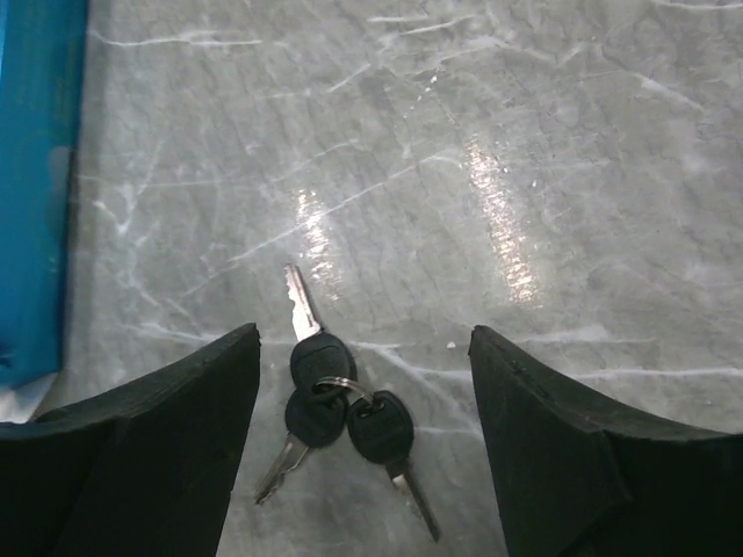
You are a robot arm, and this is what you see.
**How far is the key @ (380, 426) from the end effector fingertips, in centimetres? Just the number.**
3.6

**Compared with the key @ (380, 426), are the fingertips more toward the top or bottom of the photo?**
top

